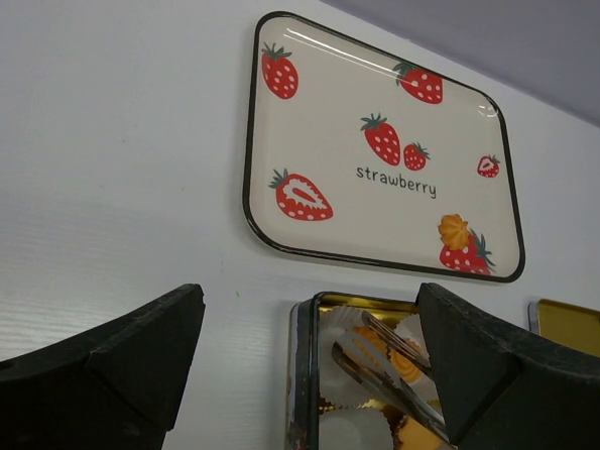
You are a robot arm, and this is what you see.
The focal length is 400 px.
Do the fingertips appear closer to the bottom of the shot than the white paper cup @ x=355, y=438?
No.

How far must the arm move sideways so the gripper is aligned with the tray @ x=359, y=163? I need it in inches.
For the fingers to line up with the tray @ x=359, y=163, the hand should shift 1.7 inches to the right.

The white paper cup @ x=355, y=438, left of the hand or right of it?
The white paper cup @ x=355, y=438 lies to the gripper's right.

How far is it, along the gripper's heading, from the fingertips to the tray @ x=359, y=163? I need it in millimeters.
Along where the gripper points, the separation between its tips and the tray @ x=359, y=163 is 251 millimeters.

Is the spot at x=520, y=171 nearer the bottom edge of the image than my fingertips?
No.

